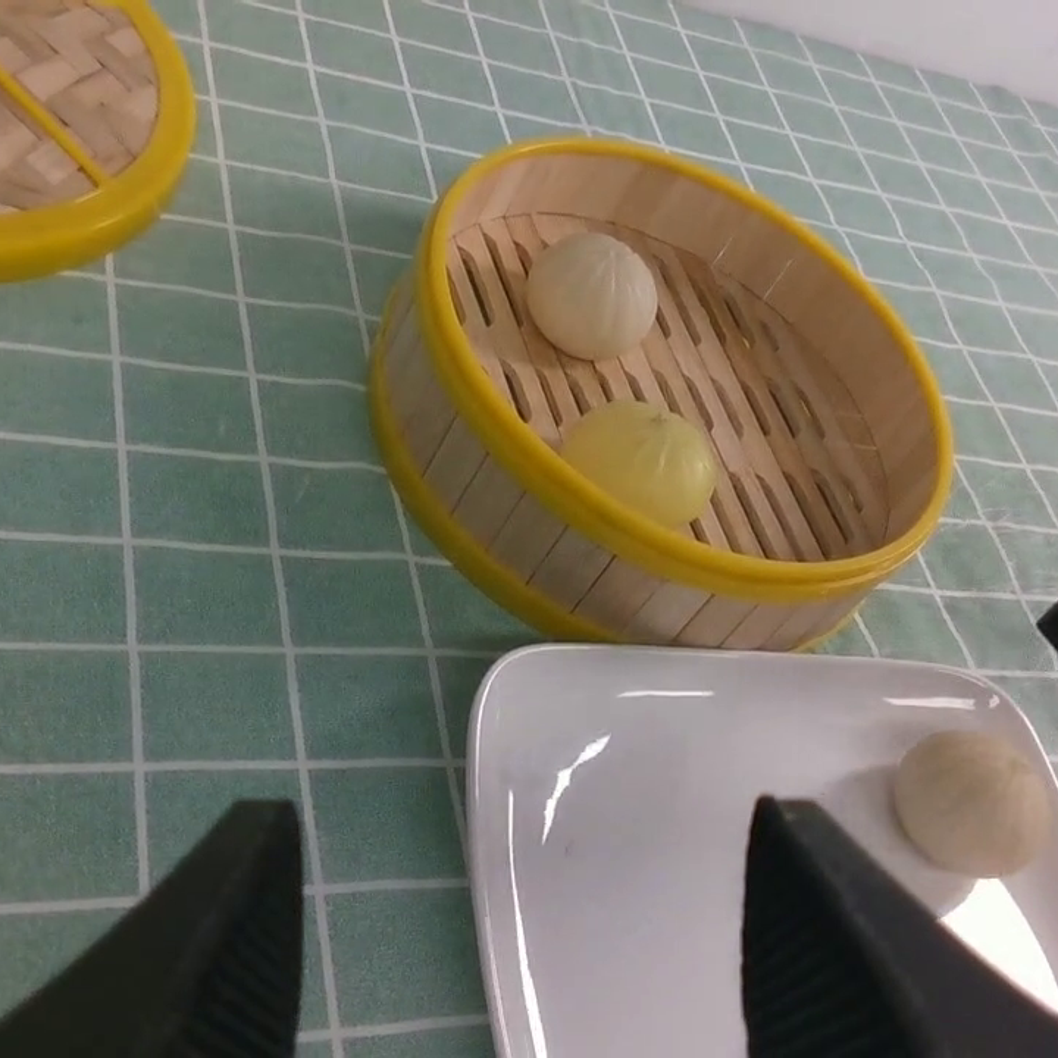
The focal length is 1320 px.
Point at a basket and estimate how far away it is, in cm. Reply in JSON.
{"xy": [779, 354], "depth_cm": 58.1}
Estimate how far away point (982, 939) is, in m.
0.458
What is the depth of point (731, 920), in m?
0.425
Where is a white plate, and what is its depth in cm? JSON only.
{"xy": [635, 739], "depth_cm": 44.9}
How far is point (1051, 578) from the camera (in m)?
0.606
